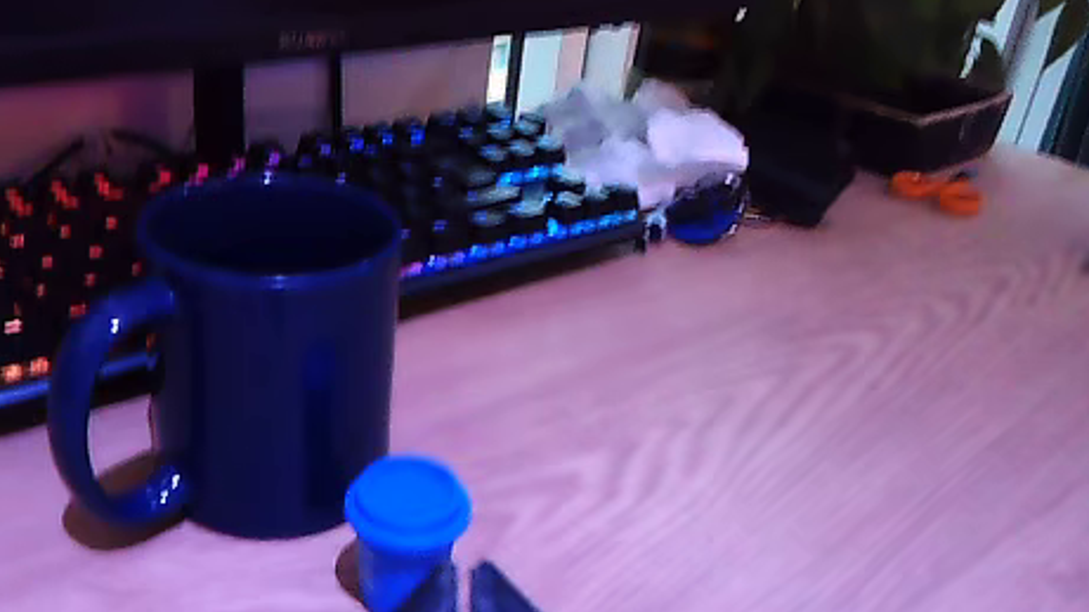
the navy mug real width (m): 0.103
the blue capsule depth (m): 0.296
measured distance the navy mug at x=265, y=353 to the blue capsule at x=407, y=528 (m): 0.065
